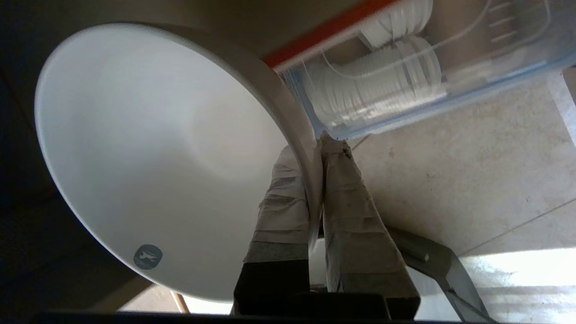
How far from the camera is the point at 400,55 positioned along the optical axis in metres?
0.342

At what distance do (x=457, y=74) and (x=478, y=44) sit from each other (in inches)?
1.35

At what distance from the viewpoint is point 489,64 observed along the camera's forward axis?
28.6 cm

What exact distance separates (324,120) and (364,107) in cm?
5.7

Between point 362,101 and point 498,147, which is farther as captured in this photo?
point 498,147

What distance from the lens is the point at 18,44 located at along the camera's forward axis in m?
0.312

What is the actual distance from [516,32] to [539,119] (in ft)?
1.120

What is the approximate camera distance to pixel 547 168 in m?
0.528

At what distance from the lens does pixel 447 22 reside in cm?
31.8

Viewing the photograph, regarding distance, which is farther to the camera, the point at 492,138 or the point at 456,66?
the point at 492,138

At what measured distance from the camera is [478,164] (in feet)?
1.901

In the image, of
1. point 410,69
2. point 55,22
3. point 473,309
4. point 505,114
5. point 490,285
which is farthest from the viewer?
point 490,285

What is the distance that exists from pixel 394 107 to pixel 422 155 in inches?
13.03

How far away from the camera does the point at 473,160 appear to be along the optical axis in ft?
1.908

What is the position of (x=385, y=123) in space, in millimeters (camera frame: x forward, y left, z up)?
(352, -117, 48)

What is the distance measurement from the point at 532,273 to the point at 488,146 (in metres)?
0.283

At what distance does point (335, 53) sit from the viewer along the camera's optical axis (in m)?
0.374

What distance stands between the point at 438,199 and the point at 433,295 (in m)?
0.242

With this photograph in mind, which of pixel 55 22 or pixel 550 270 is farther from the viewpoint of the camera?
pixel 550 270

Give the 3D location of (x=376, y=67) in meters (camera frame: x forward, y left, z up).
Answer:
(0.353, -0.107, 0.117)

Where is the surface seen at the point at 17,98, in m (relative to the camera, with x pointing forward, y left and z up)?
(0.350, 0.333, 0.079)

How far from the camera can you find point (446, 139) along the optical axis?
0.595m

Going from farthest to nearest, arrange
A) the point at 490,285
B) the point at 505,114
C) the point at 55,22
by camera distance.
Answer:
the point at 490,285 > the point at 505,114 > the point at 55,22
